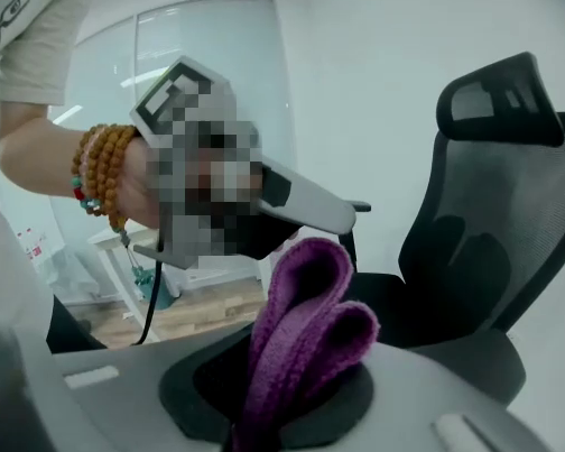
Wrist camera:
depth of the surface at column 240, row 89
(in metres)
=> 1.111 metres
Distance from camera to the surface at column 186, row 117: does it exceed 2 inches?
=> yes
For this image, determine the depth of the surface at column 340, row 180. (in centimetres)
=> 133.2 centimetres
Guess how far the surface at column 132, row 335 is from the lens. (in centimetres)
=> 95.2 centimetres
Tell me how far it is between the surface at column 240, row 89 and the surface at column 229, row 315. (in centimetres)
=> 172.5 centimetres
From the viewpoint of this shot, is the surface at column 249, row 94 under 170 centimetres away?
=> yes
